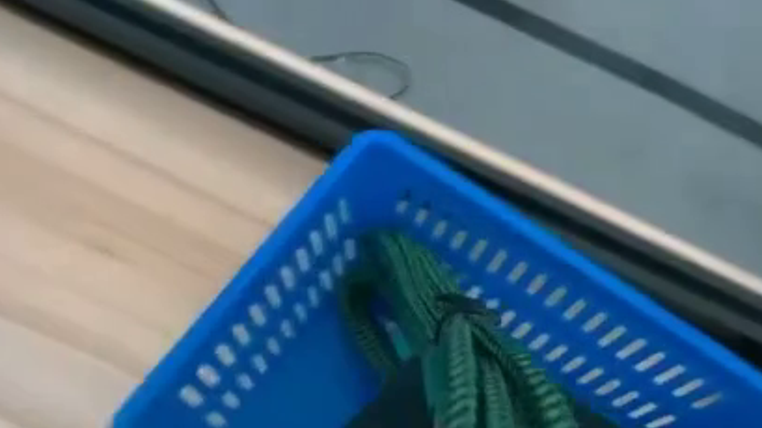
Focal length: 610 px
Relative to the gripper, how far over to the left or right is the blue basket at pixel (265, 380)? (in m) left 0.057 m
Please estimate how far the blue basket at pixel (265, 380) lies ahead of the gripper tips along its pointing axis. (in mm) 79 mm
